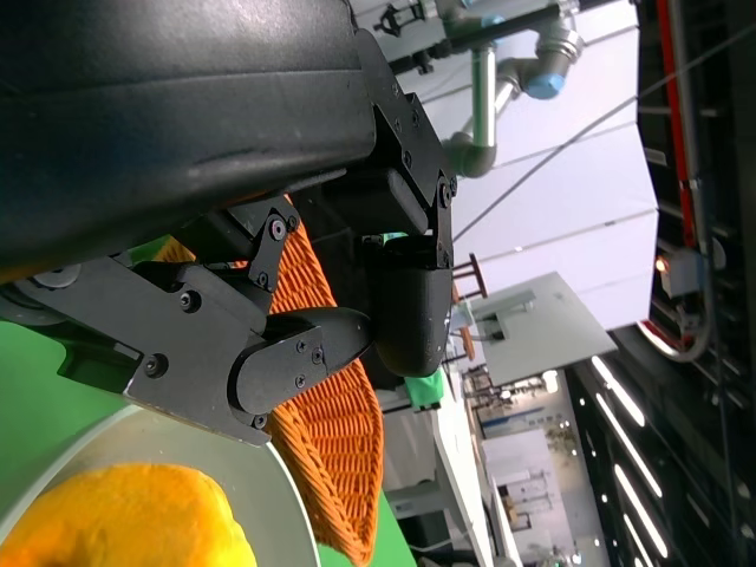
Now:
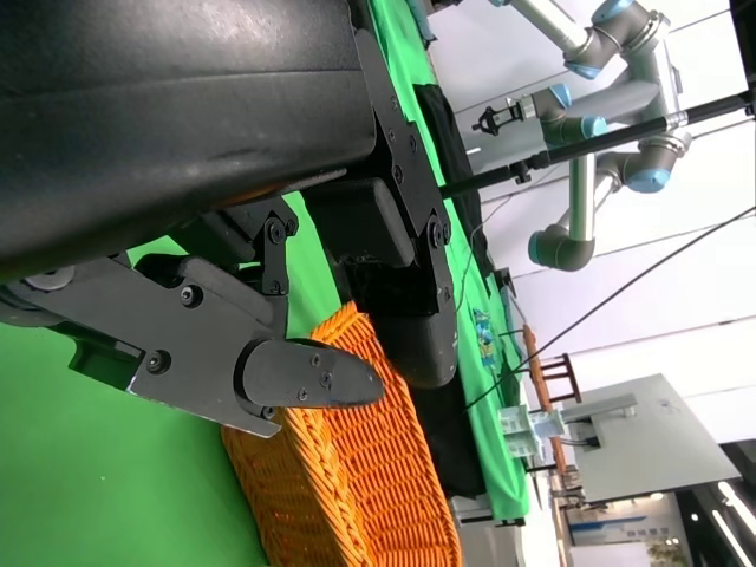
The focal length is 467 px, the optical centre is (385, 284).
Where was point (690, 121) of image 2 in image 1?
[582, 8]
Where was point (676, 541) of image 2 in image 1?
[567, 424]
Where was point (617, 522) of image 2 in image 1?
[520, 415]
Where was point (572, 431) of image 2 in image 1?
[480, 329]
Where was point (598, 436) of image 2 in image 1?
[502, 330]
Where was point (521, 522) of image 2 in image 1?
[437, 406]
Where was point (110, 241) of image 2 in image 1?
on the gripper
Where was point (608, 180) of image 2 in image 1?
[509, 86]
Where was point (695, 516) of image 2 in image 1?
[582, 401]
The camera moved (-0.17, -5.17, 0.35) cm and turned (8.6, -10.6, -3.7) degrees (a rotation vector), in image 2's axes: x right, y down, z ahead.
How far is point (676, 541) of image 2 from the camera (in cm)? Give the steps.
Match in image 1: (567, 424)
Lens distortion: small
Without the rotation = (567, 424) rotated by (-8.6, 10.6, 3.7) degrees = (678, 540)
Shift in x = 678 - 676 = 2 px, too small to triangulate
Depth ≈ 454.3 cm
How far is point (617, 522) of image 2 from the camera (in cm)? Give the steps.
Match in image 1: (520, 415)
Lens distortion: small
Without the rotation = (520, 415) rotated by (-8.6, 10.6, 3.7) degrees = (619, 521)
Shift in x = 619 - 617 = 2 px, too small to triangulate
Depth ≈ 468.2 cm
